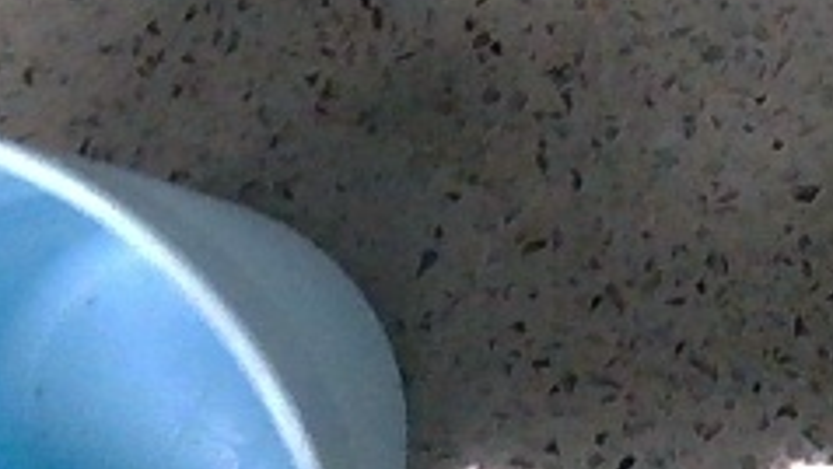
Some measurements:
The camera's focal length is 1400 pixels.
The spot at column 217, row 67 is 0.0 centimetres above the counter.
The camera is 17.5 centimetres above the counter.
